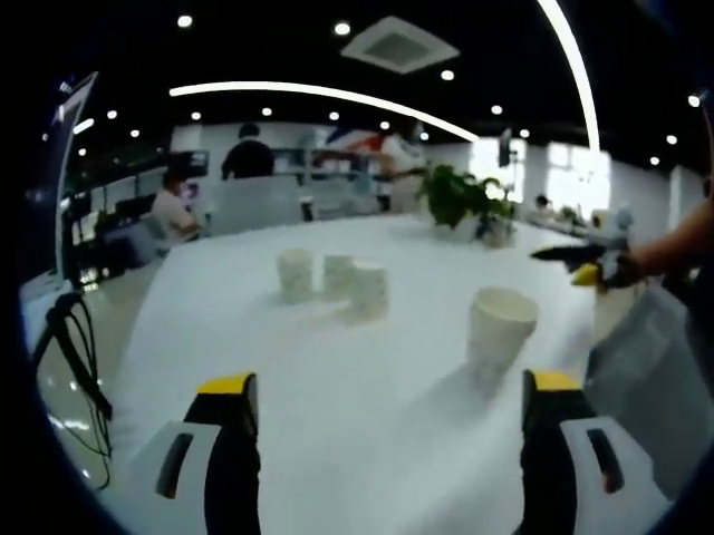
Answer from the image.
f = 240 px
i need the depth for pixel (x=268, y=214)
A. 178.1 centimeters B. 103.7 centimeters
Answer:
B.
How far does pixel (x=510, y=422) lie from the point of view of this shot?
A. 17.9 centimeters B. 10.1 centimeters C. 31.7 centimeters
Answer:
A.
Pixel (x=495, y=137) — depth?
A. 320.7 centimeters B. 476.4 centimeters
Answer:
B.
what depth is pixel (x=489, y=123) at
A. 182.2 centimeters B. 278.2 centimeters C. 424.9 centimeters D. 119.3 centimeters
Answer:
C.
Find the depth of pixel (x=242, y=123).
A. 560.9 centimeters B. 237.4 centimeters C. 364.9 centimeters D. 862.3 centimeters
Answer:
C.
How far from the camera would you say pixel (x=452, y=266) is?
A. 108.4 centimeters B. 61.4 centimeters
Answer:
B.
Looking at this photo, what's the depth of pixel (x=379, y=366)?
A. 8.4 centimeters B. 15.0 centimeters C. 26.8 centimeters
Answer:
C.
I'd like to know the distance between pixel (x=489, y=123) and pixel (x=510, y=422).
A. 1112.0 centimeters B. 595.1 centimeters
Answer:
B.
